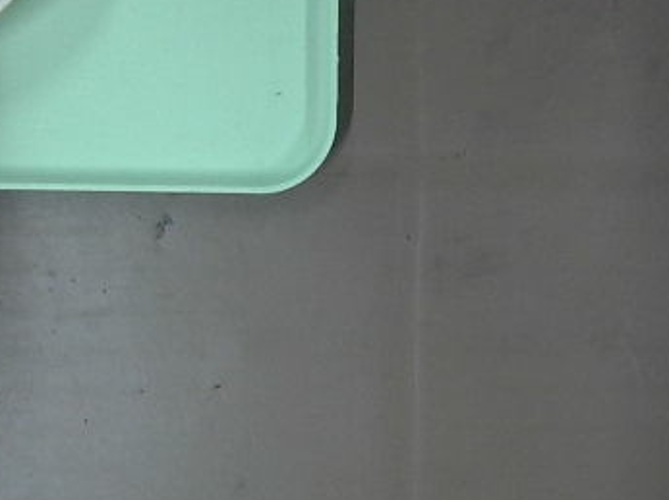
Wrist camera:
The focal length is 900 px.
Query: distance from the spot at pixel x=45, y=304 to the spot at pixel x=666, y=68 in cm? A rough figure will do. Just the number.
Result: 31
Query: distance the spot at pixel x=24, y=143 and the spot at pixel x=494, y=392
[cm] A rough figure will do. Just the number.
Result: 25
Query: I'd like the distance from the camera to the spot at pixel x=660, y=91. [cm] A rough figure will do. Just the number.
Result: 42
